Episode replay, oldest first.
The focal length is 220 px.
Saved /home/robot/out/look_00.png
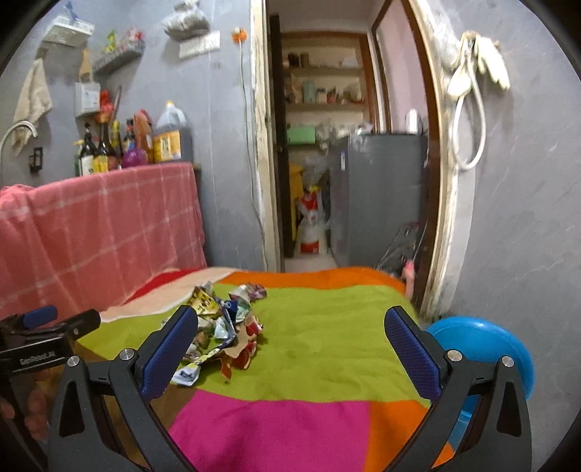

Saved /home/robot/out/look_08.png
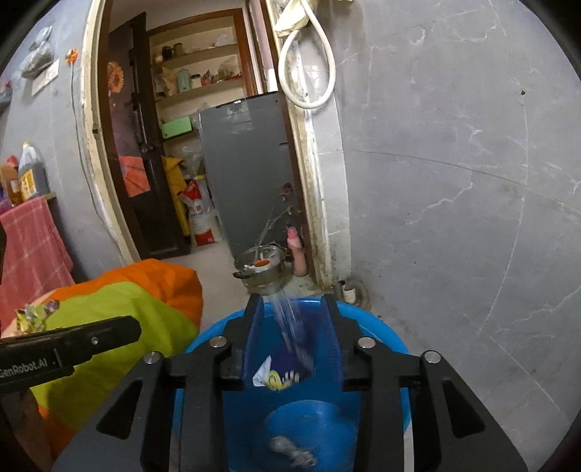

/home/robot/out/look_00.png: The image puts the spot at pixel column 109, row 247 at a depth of 13 inches.
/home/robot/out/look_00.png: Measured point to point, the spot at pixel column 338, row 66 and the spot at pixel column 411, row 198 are 58 inches apart.
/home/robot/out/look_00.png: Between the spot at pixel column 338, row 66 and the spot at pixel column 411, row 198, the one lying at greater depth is the spot at pixel column 338, row 66.
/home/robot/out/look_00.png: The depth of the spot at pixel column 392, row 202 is 42 inches.
